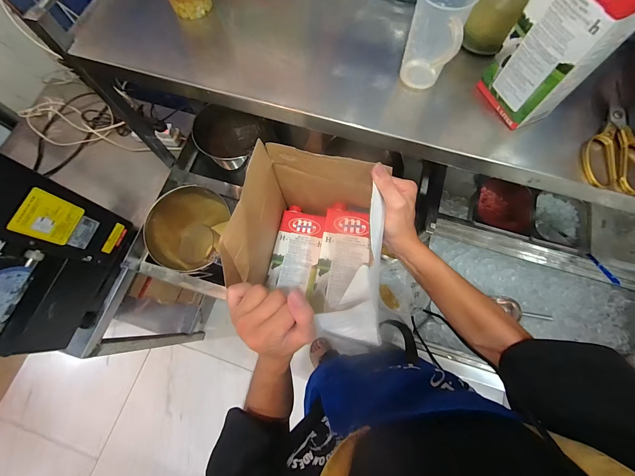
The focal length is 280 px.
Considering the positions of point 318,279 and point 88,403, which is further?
point 88,403

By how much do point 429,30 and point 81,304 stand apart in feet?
2.976

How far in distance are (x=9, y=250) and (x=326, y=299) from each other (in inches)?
23.27

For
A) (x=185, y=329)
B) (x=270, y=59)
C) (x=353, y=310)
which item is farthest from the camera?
(x=185, y=329)

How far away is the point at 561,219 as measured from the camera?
0.803m

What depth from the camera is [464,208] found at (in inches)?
37.96

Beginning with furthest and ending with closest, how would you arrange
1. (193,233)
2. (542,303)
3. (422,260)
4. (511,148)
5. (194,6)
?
1. (542,303)
2. (193,233)
3. (511,148)
4. (194,6)
5. (422,260)

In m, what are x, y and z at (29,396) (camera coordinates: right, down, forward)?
(-1.409, 0.778, 1.372)

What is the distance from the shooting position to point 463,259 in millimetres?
973

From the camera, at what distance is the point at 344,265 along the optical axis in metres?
0.443

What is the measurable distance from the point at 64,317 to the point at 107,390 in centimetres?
98.5

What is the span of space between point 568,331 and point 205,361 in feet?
4.920

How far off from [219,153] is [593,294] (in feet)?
4.125

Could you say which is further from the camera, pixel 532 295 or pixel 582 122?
pixel 532 295

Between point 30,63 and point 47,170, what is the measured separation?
0.359 metres

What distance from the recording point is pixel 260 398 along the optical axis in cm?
40.0

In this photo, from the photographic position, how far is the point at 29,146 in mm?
1002

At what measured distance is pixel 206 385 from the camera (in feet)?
4.599

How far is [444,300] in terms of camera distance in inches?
16.26

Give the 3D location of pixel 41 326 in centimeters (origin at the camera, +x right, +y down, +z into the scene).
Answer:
(-60.4, 19.4, 61.2)

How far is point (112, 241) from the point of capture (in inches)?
28.17

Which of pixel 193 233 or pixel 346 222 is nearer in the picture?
pixel 346 222

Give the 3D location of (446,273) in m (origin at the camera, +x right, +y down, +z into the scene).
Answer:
(0.185, 0.051, 0.402)
